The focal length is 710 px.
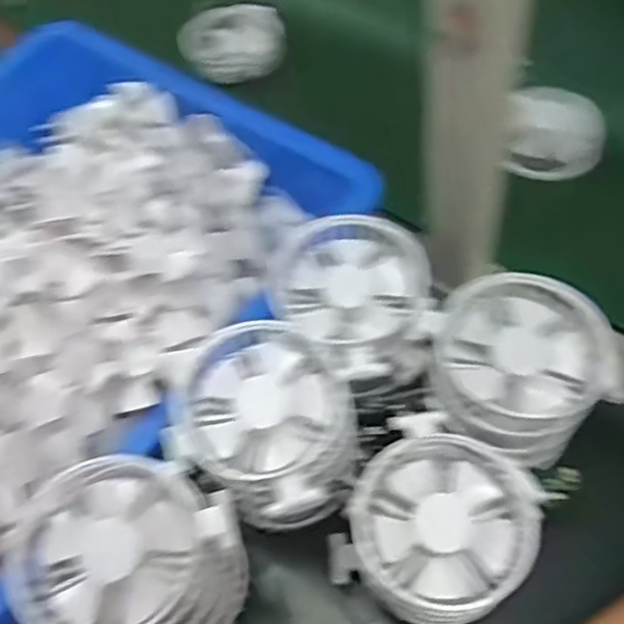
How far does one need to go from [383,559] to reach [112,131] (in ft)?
1.397

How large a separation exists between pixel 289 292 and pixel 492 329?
12.3 cm

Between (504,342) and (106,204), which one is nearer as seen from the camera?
(504,342)

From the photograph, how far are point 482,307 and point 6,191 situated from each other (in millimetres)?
415

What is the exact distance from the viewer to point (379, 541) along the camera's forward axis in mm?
374

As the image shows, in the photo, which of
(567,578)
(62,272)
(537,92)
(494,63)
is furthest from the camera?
(537,92)

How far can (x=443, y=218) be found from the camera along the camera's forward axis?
1.618ft

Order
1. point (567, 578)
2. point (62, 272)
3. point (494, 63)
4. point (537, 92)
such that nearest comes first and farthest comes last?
point (494, 63)
point (567, 578)
point (62, 272)
point (537, 92)

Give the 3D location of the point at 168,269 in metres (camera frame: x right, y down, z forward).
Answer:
(-0.095, -0.028, 0.471)

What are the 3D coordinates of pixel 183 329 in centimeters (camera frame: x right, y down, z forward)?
(-8.5, 1.2, 47.1)

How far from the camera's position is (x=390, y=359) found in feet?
1.409

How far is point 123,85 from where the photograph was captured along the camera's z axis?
61.9 centimetres

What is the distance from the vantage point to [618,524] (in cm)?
43.3

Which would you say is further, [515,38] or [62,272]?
[62,272]

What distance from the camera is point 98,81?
25.25 inches

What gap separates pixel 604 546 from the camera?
0.435 meters

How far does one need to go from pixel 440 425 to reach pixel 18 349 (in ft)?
0.882

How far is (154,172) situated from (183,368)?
188mm

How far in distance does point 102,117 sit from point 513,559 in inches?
18.92

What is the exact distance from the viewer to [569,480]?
0.423 m

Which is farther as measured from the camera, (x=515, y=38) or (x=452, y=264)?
(x=452, y=264)

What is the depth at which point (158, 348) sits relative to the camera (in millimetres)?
466

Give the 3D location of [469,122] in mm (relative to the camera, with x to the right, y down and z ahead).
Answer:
(94, -112, 417)
